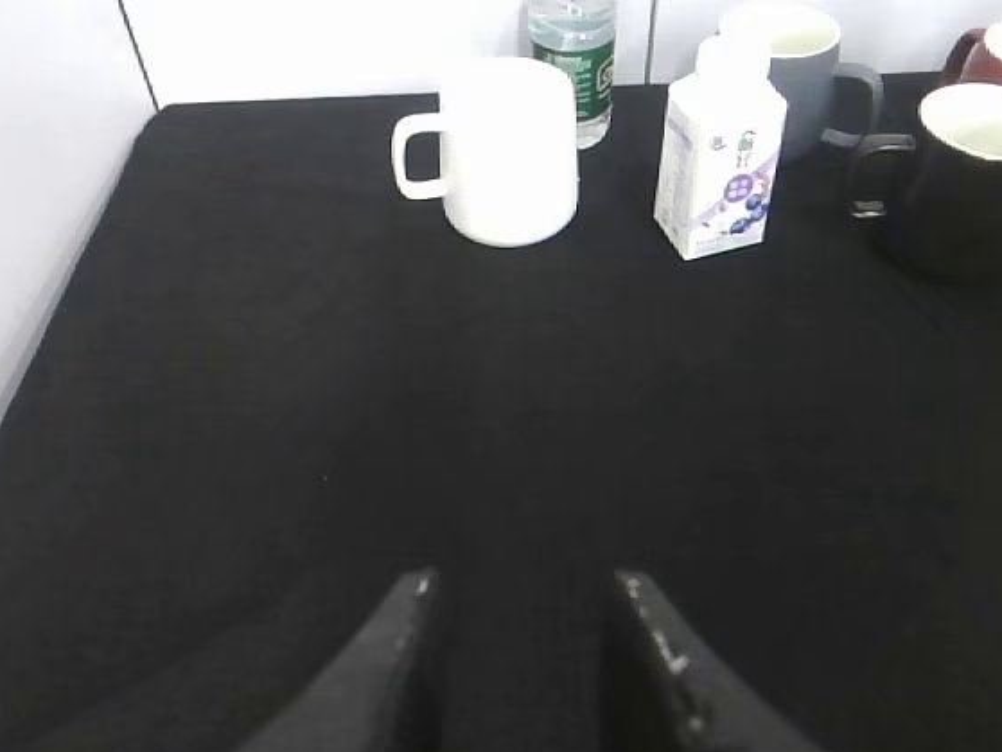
Give the true size of the small white bottle located at (724,108) along its longest axis. Answer in centimeters.
Answer:
~11.8 centimetres
I'd like to know the distance between the cup located at (505,183) and the small white bottle located at (724,108). Answer in centimeters.
Answer:
~12.6 centimetres
Estimate the camera's range to the cup located at (505,183). Answer in centimeters.
Answer:
~50.9 centimetres
How much jaw opening does the small white bottle located at (724,108) require in centimeters?
Answer:
~6.3 centimetres
The small white bottle located at (724,108) — depth in centimeters?
Answer:
~46.6 centimetres
